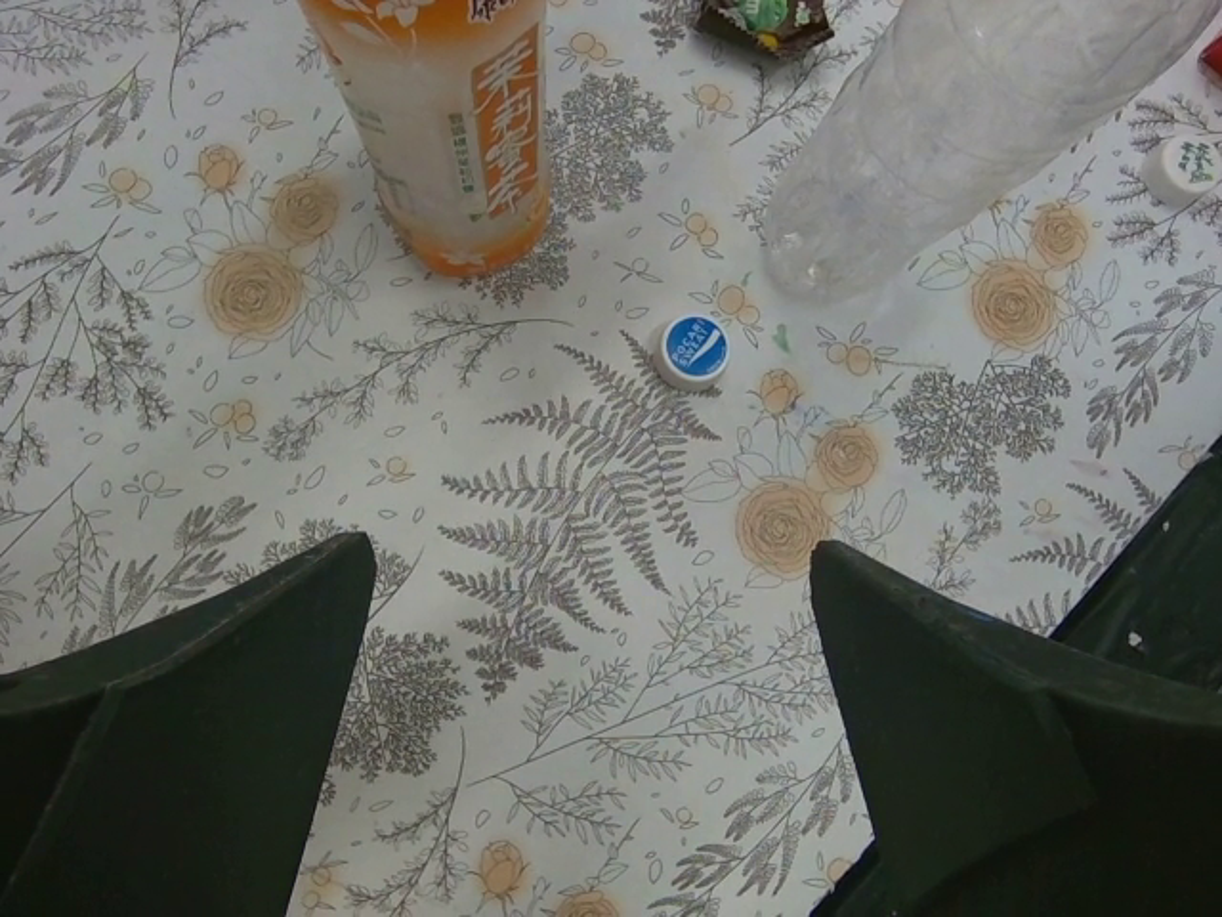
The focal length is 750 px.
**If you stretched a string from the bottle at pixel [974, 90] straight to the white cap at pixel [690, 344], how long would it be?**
roughly 13.7 centimeters

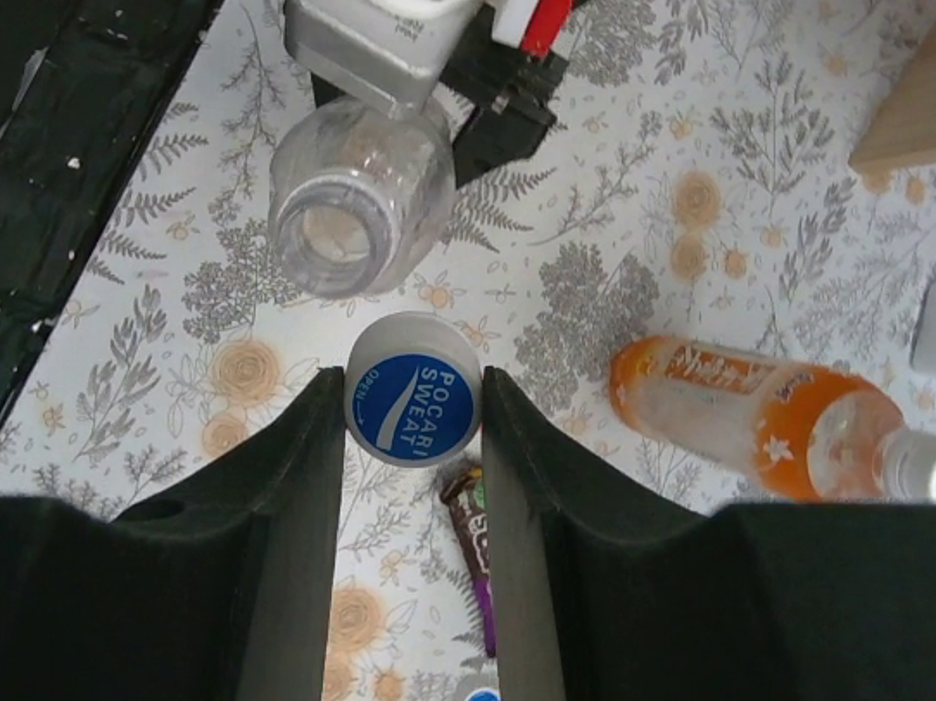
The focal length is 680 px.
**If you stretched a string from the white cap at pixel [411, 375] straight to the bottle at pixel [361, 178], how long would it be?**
roughly 5.9 centimeters

